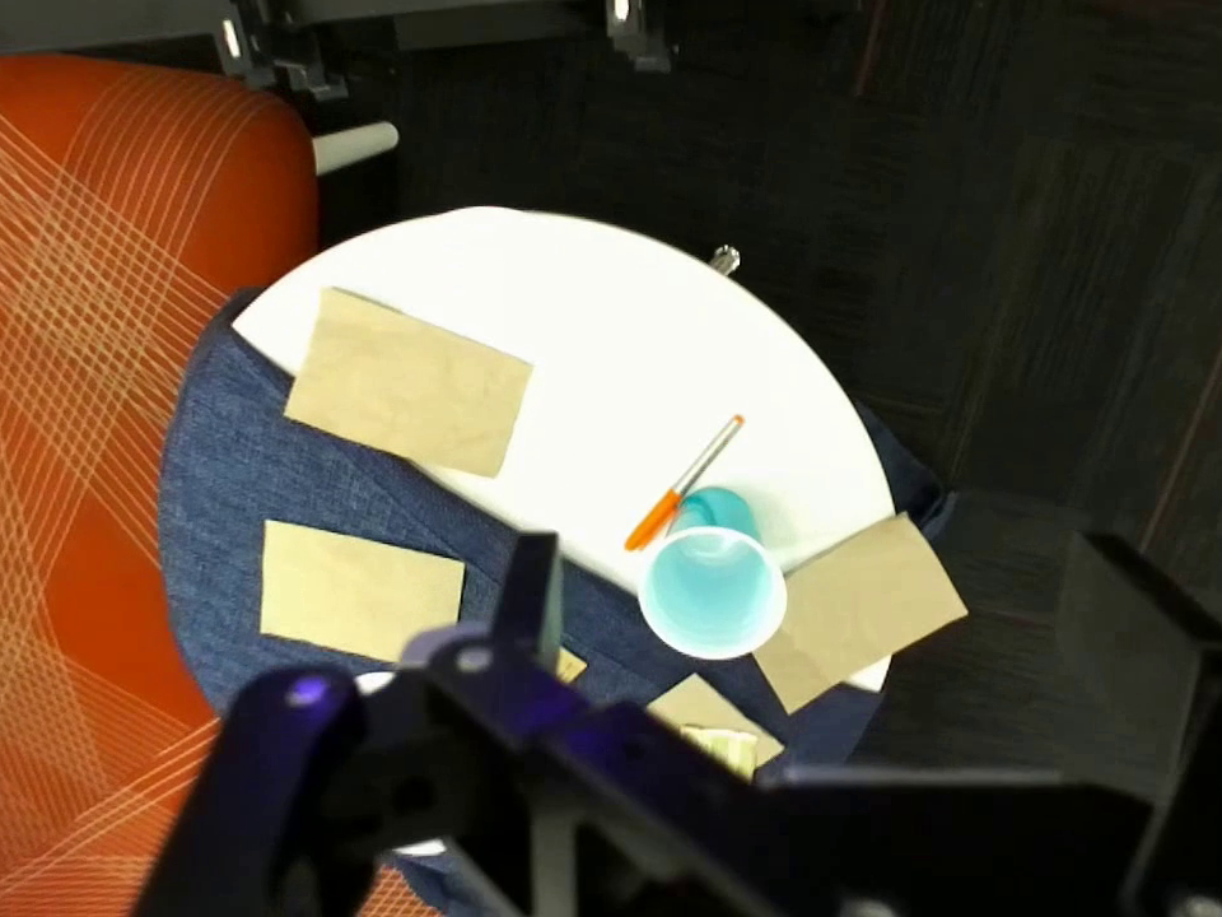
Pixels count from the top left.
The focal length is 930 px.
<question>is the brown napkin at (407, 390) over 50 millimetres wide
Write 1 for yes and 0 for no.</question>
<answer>1</answer>
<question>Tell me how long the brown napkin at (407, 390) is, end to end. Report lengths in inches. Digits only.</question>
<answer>6.3</answer>
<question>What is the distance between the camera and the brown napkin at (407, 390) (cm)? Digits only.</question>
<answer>69.9</answer>
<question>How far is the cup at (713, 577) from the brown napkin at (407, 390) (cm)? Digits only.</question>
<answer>27.3</answer>
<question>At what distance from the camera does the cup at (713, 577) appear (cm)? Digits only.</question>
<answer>72.3</answer>
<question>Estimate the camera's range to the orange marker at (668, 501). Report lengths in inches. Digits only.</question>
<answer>28.4</answer>
